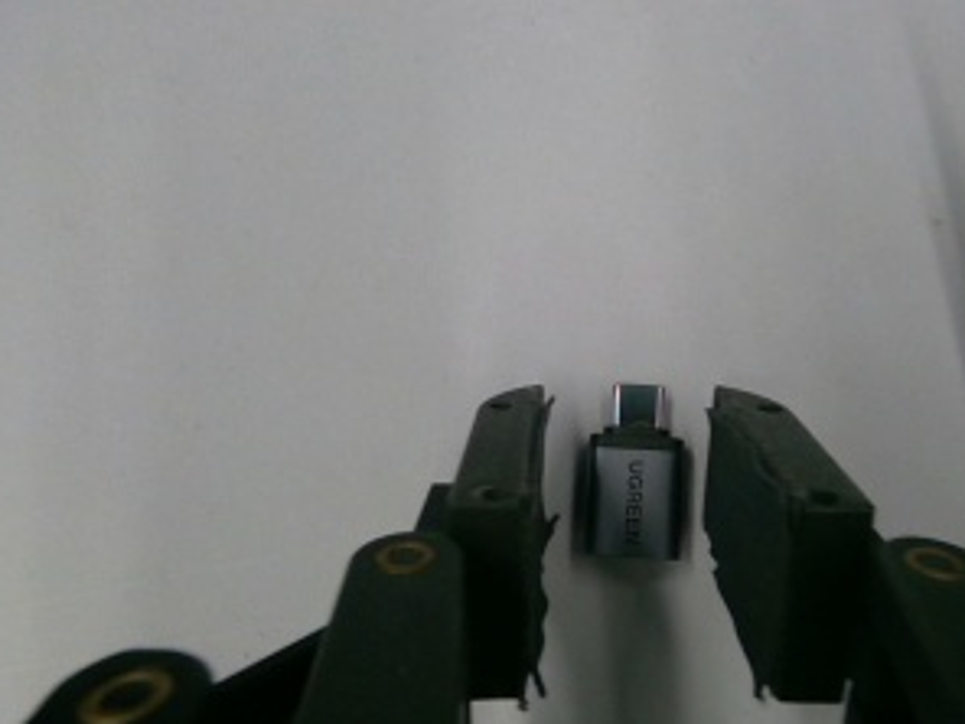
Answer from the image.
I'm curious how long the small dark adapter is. 1.0 in.
